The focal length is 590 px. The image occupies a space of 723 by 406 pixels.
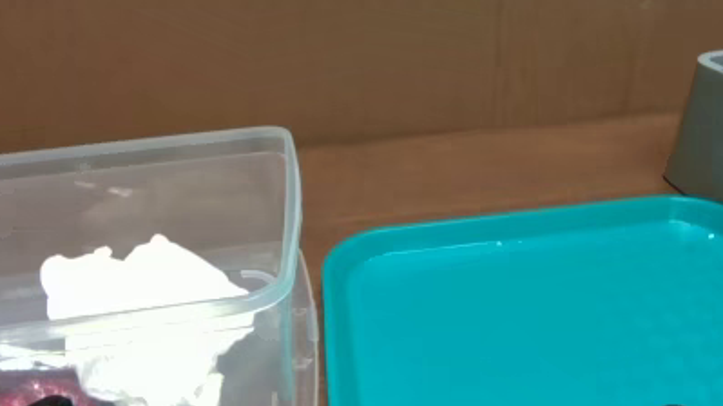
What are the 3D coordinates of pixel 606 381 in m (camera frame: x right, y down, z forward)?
(0.131, 0.095, 0.309)

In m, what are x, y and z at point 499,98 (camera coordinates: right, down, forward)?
(0.142, -0.107, 0.611)

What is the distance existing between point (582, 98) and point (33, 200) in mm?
513

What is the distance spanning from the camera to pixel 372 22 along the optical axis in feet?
1.86

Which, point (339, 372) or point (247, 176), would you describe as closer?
point (339, 372)

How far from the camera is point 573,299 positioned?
0.37 m

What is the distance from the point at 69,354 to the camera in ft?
0.82

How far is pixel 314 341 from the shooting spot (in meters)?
0.34

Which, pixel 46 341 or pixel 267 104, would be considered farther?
pixel 267 104

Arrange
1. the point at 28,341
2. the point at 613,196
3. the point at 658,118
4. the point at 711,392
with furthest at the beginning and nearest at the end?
the point at 658,118
the point at 613,196
the point at 711,392
the point at 28,341

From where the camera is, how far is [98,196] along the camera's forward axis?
1.254 ft

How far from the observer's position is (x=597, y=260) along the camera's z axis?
1.330 ft

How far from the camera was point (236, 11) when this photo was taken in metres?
0.56

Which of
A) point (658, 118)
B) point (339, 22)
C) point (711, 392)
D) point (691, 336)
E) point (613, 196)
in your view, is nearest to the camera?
point (711, 392)

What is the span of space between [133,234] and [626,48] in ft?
1.63

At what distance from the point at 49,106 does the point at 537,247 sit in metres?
0.49

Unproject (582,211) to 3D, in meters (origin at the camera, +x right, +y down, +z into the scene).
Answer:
(0.166, 0.006, 0.440)

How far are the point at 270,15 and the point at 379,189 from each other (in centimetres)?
19.6

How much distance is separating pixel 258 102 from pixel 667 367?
0.44m

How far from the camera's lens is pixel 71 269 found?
35.7 centimetres

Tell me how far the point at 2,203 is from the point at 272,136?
0.588 feet

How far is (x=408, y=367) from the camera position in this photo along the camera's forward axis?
332mm
